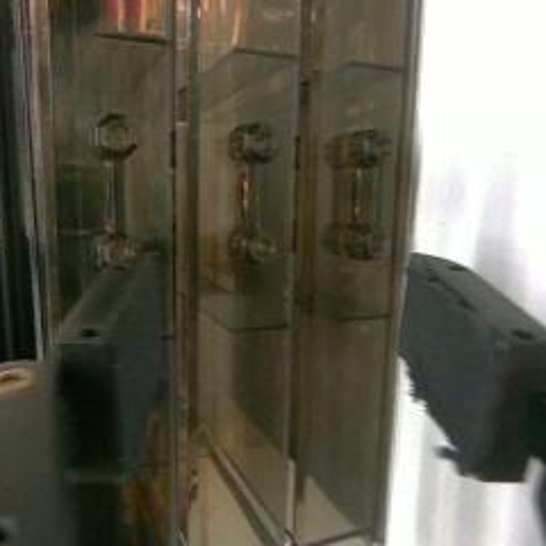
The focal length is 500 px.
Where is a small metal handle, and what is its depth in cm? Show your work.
Pixel: (356, 151)
Endpoints: (356, 258), (359, 133)
Apparent size = sqrt((359 - 356)**2 + (258 - 133)**2) = 125 px
Actual size ~ 3.4 cm
Distance from the camera = focal length * actual size / apparent size = 500 * 3.4 / 125 = 13.6 cm
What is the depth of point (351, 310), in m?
0.144
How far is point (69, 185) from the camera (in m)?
0.111
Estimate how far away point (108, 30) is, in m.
0.110
